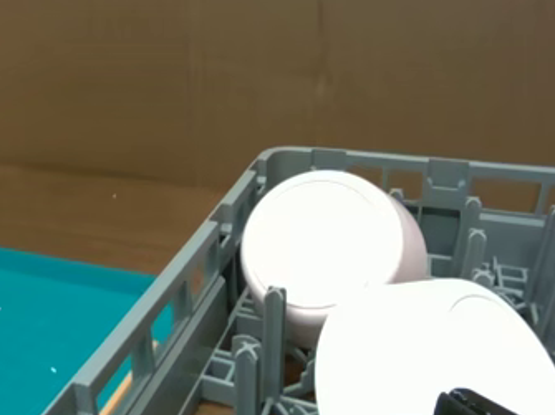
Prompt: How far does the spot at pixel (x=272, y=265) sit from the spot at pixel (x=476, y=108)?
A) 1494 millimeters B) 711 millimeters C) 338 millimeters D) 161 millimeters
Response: C)

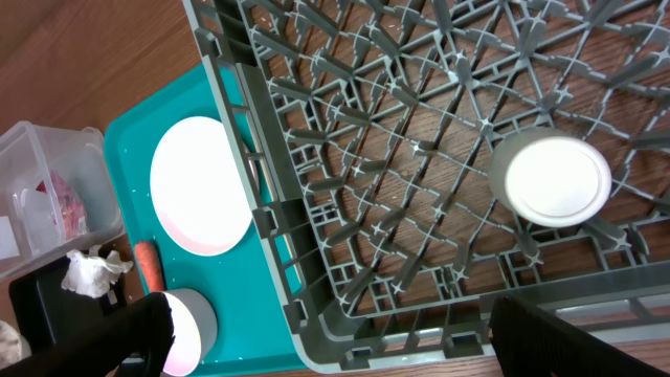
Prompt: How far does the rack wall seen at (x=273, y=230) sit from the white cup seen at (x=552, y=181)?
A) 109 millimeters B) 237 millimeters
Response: B)

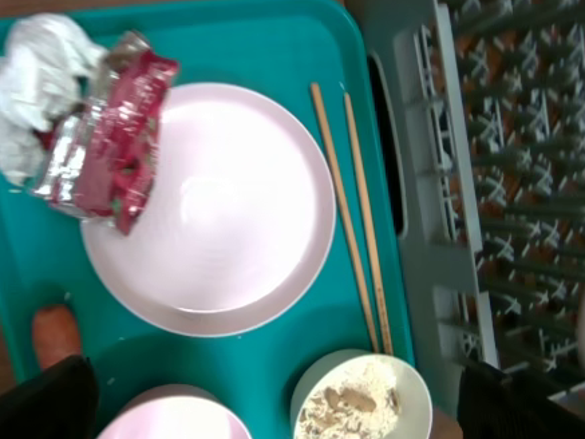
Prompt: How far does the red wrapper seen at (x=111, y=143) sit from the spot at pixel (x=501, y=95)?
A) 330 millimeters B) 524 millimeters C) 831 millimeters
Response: A)

